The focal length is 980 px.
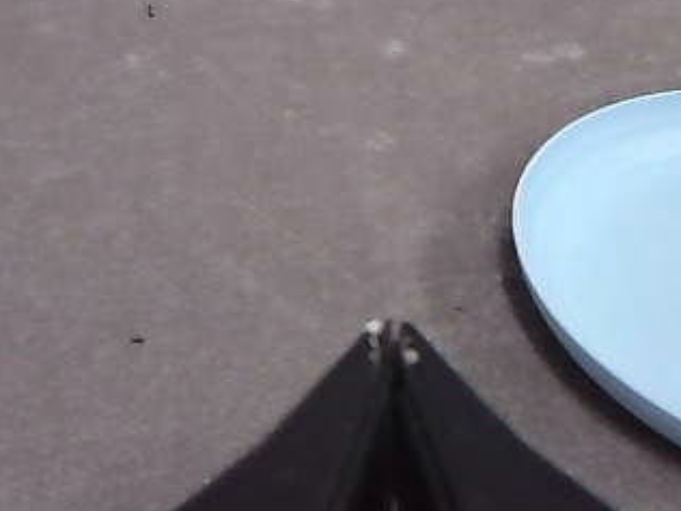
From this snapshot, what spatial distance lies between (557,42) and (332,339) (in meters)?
0.235

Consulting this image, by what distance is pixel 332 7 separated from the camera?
49.4 centimetres

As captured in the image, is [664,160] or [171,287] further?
[664,160]

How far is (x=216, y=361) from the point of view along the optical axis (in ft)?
0.962

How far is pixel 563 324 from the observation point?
0.273 meters

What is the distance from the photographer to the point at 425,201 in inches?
14.09

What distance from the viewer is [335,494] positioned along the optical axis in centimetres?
8.9

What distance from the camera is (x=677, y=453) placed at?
265mm

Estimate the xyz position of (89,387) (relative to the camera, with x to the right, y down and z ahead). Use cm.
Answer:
(-7.0, 3.7, 28.6)

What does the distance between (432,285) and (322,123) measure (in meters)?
0.109

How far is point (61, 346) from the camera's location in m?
0.298

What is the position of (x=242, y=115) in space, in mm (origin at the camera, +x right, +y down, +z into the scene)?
(-41, -58, 406)

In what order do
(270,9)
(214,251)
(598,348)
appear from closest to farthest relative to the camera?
1. (598,348)
2. (214,251)
3. (270,9)

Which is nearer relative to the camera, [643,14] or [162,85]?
[162,85]

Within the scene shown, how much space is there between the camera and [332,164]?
377mm

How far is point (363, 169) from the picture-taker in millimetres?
374

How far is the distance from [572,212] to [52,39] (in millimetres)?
263

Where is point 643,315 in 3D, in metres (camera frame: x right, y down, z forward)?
(0.094, 0.019, 0.304)

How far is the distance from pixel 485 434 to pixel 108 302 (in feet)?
0.758

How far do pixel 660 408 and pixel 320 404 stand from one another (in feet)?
0.553

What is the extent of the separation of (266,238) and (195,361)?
0.062 metres

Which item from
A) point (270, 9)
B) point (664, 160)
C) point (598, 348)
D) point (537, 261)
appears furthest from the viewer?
point (270, 9)

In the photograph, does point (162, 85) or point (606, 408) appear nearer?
point (606, 408)
